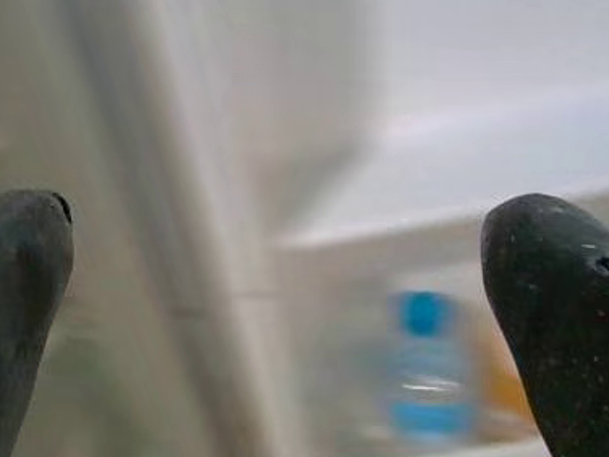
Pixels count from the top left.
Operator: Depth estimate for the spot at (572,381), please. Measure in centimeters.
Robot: 8.3
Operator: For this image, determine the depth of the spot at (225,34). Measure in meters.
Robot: 0.276
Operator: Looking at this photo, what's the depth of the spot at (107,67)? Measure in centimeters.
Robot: 34.7
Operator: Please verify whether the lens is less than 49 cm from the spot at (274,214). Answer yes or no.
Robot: yes
